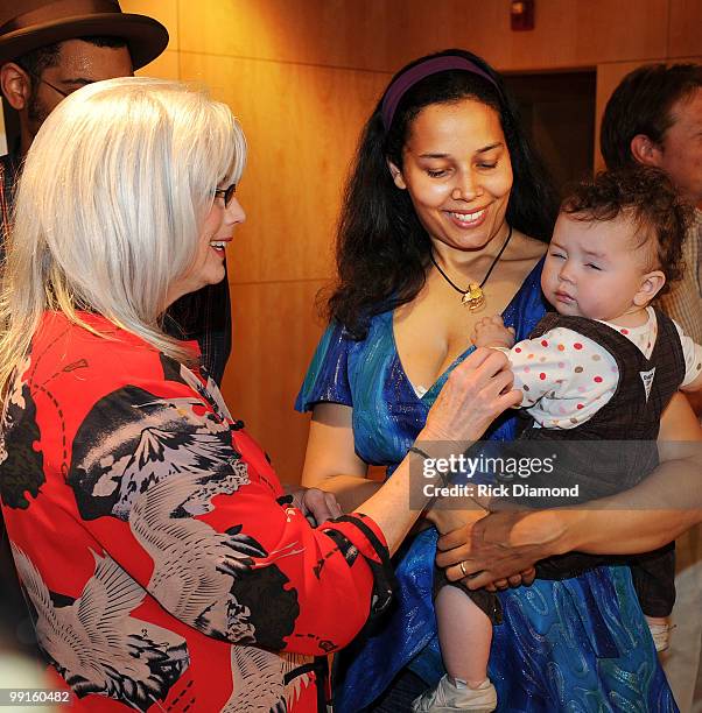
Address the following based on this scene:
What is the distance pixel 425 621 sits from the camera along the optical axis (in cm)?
142

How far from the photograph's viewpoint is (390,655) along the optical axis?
1431 millimetres

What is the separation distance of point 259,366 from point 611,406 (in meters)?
2.17

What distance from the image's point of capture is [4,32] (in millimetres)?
1808

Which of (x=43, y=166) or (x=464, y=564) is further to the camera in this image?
(x=464, y=564)

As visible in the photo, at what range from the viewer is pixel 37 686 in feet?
3.67

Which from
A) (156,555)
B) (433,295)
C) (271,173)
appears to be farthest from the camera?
(271,173)

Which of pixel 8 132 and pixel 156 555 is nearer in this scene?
pixel 156 555

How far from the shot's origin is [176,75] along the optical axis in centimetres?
301

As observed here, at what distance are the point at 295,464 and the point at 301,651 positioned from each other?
7.53 ft

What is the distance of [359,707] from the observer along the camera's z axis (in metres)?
1.44

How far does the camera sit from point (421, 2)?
2.61 meters

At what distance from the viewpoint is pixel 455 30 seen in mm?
2561

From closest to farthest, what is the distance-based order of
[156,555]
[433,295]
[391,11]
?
[156,555] < [433,295] < [391,11]

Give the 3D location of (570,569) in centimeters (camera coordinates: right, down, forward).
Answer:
(31, 30, 135)

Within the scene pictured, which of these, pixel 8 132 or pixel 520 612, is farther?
pixel 8 132

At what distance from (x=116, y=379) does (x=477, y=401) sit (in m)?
0.48

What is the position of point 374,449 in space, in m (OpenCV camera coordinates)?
(0.04, 0.14, 1.46)

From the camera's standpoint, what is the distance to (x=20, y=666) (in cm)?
126

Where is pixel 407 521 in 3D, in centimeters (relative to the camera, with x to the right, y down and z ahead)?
(7, 20, 112)

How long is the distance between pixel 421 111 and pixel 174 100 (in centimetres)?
55

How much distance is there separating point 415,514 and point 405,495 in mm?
27

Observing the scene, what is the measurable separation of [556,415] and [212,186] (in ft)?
1.92
